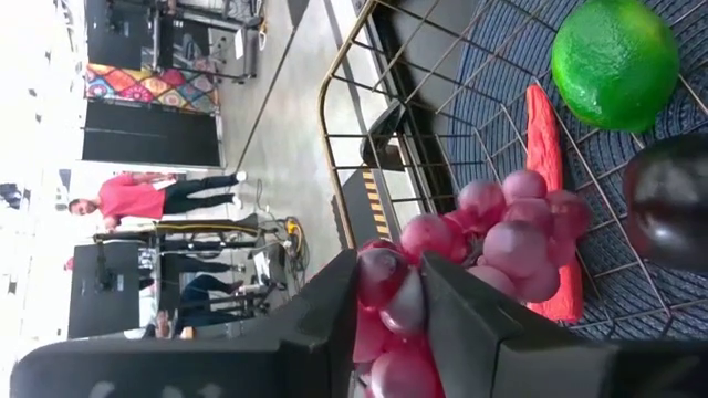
Please compare point x=221, y=38 and the orange carrot at x=542, y=138 and say which is nearer to the camera. Format: JSON
=> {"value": "orange carrot at x=542, y=138"}
So how far away from us is point x=323, y=27 in this picture, in cm? Format: JSON
=> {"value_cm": 232}
What's the 3D distance point x=683, y=153 to the orange carrot at x=542, y=138, in cm? Format: JSON
=> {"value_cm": 8}
